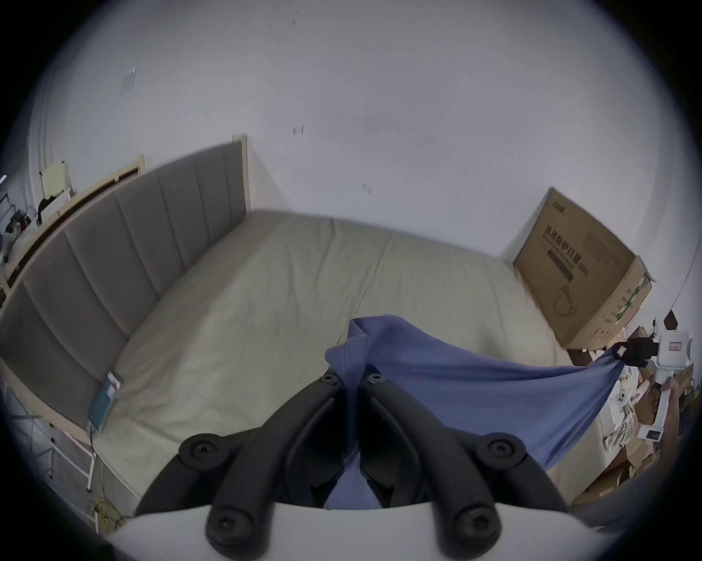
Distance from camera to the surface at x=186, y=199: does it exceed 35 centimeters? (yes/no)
yes

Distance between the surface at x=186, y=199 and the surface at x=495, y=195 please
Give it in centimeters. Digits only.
125.3

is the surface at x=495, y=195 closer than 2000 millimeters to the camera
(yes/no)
yes

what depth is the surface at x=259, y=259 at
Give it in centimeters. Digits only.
66.2

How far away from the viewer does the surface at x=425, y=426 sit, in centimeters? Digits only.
5.7

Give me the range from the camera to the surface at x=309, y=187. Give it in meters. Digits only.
0.879

